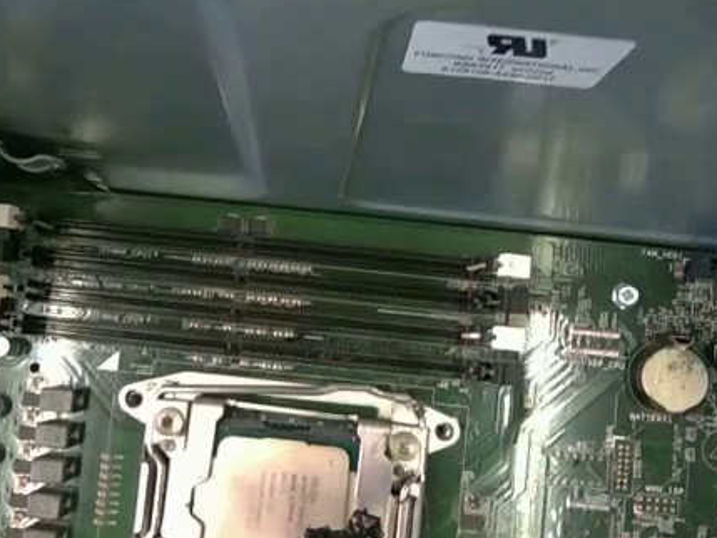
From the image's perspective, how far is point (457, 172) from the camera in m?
0.166

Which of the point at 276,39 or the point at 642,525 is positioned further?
the point at 642,525

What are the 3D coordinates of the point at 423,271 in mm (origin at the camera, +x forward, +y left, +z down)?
(207, -20, 1)

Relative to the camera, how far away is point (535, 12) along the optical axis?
90mm

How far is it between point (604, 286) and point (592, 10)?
0.140 m

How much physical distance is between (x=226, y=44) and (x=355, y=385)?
0.120 m

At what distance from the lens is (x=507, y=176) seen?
16.4cm

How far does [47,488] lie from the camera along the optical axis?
18.9 centimetres

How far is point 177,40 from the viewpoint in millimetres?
107

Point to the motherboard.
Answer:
(582, 438)

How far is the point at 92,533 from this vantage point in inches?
7.53

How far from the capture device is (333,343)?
203 mm

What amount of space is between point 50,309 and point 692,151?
0.175m

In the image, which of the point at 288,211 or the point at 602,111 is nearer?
the point at 602,111

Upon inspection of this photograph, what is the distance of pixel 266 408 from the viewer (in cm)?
19.4

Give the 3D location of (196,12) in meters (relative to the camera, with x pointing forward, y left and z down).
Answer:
(0.097, 0.024, -0.038)

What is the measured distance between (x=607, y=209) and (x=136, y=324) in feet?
0.461

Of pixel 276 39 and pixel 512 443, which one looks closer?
pixel 276 39

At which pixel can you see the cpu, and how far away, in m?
[273, 508], 0.189 m
